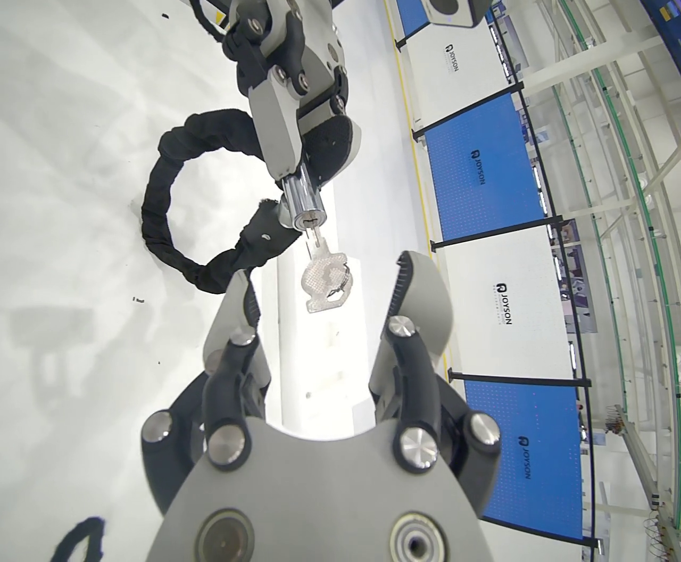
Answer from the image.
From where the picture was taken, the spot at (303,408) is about 0.41 meters away.
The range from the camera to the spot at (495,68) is 3.07 meters.
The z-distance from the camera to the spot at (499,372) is 2.92 meters.
